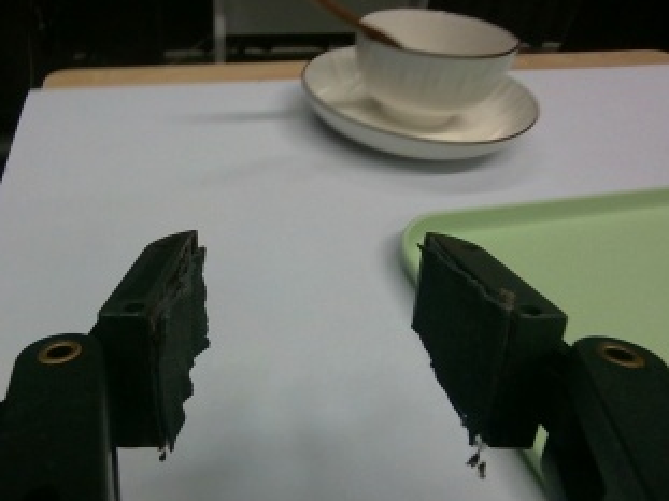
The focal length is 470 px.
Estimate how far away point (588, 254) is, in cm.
26.9
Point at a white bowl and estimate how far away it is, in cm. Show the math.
Pixel: (433, 76)
Endpoints: (358, 54), (500, 82)
Size in the image = √((500 - 358)² + (82 - 54)²) = 145 px
True size ≈ 10.0 cm
Distance from the camera = focal length × true size / size in the image = 470 × 10.0 / 145 = 32.4 cm
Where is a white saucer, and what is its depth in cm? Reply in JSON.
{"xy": [482, 130], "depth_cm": 36.1}
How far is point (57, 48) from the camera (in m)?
1.696
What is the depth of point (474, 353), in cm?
8.2
